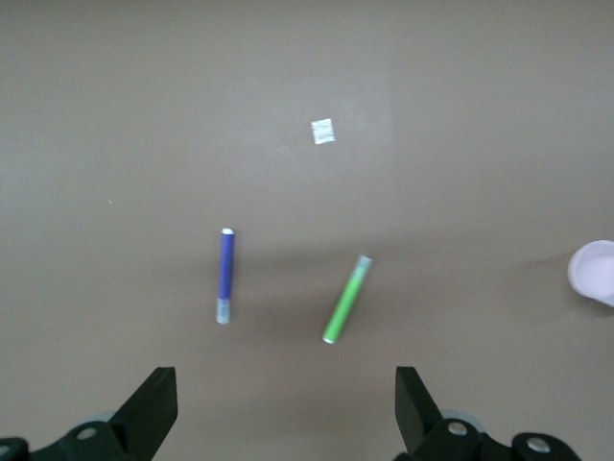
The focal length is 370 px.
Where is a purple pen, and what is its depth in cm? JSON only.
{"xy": [226, 250], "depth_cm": 50.4}
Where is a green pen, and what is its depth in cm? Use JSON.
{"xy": [350, 292], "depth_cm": 51.1}
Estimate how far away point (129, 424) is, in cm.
11.4
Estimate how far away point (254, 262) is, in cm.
51.5
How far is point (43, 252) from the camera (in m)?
0.515
